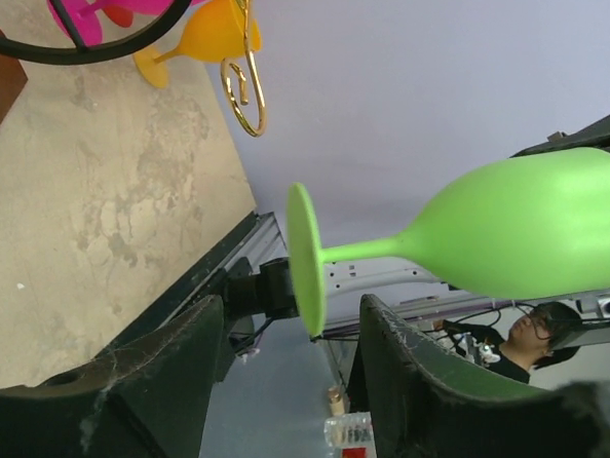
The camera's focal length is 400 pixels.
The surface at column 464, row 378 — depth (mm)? 71
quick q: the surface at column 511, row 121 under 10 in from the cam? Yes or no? no
